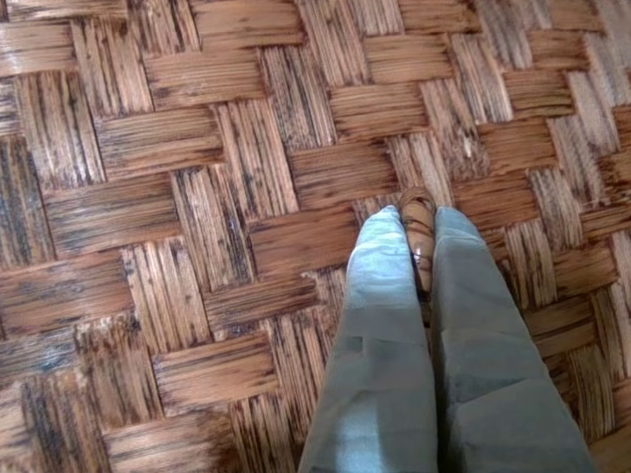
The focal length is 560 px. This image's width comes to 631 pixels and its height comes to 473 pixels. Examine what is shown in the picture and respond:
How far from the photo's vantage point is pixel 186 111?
0.158m

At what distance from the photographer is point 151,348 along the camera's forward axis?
151 mm

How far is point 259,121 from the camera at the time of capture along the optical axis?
0.531 ft

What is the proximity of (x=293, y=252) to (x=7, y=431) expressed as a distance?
84 millimetres

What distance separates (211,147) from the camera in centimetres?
15.8

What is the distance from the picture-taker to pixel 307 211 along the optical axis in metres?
0.160

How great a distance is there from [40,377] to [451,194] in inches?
4.77

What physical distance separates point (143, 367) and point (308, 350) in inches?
1.71

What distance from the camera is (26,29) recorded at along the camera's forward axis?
154mm

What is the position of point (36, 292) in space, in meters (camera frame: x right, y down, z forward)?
(-0.070, 0.014, 0.148)

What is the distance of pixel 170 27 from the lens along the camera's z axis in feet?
0.529

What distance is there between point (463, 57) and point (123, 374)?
5.28 inches

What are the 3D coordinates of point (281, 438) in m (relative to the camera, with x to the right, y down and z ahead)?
(-0.009, 0.055, 0.153)

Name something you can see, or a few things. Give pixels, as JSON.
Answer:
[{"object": "small dark knot", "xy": [417, 207]}]

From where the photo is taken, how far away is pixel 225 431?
15.2 centimetres
